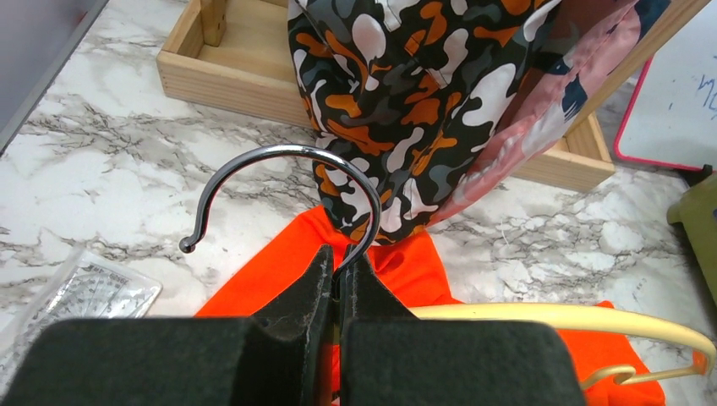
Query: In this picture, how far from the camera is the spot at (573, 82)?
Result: 212mm.
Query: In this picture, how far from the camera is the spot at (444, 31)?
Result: 246mm.
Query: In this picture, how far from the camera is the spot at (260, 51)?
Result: 488mm.
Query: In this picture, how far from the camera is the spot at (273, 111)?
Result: 430mm.
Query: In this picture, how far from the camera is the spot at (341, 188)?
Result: 389mm.
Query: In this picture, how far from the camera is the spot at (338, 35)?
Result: 256mm.
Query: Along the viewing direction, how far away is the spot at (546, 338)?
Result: 33mm.
